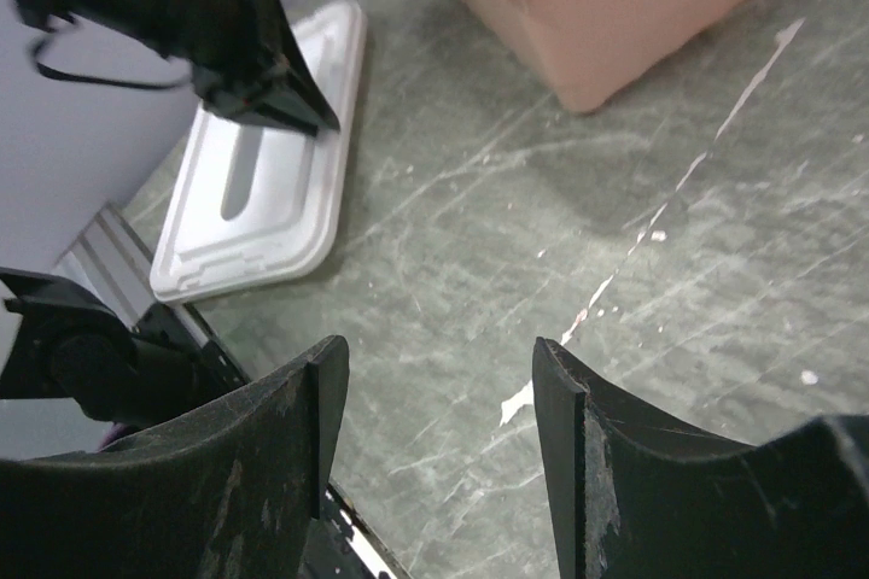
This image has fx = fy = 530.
Report fingertip-to-pink box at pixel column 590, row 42 range.
=> 0.244 m.
I need the approach-axis distance from the fingertips to the white lid at pixel column 249, row 232.
=> 0.238 m.
How far across, left or right, is the white lid at pixel column 249, row 232 from the jaws?
=> Left: 0.173 m.
